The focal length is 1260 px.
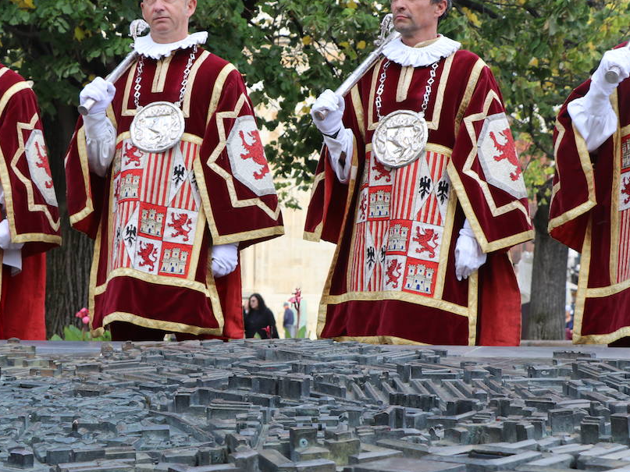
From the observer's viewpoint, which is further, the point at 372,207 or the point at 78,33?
the point at 78,33

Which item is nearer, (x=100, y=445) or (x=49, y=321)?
(x=100, y=445)

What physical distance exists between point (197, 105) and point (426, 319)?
1.70 m

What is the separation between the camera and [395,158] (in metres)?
6.59

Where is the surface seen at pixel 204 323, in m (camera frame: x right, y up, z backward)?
(-0.58, -0.46, -6.67)

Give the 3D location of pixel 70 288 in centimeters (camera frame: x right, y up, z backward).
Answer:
(-192, -41, -984)

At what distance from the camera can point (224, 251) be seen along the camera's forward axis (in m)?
6.74

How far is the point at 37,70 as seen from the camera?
30.7ft

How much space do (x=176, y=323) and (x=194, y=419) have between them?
3846 mm

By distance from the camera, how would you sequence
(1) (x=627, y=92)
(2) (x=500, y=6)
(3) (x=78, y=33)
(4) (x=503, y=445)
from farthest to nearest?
1. (2) (x=500, y=6)
2. (3) (x=78, y=33)
3. (1) (x=627, y=92)
4. (4) (x=503, y=445)

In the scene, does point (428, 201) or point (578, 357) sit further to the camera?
point (428, 201)

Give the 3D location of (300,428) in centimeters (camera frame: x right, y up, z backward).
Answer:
(-3, -37, -242)

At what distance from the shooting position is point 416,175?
21.6 ft

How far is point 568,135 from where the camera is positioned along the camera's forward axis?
6116 millimetres

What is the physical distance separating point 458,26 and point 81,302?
3.61 metres

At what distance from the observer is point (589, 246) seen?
250 inches

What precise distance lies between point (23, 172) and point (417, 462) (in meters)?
5.36

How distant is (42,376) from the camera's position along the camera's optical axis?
148 inches

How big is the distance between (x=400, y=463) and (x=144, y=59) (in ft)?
17.1

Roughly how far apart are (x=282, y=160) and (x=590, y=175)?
5.38m

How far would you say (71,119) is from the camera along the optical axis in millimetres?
9832

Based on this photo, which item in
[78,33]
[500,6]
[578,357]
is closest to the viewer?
[578,357]

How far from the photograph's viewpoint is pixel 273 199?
6.72m
